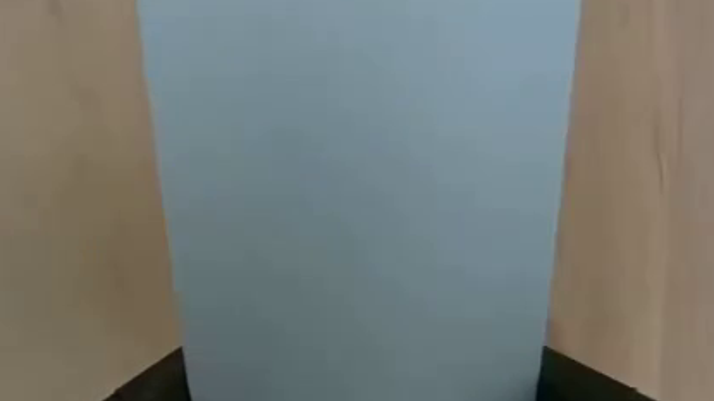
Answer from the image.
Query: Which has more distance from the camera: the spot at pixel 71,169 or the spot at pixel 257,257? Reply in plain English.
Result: The spot at pixel 71,169 sits farther back.
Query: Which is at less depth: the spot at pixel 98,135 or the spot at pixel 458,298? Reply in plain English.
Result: The spot at pixel 458,298 is closest.
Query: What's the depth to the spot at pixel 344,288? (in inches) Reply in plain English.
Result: It's about 2.7 inches away.
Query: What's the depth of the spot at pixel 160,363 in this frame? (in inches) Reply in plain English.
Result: It's about 3.1 inches away.
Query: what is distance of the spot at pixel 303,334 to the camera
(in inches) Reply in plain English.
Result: Somewhere near 2.7 inches.
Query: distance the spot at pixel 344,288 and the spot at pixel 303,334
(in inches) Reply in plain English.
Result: 0.3 inches
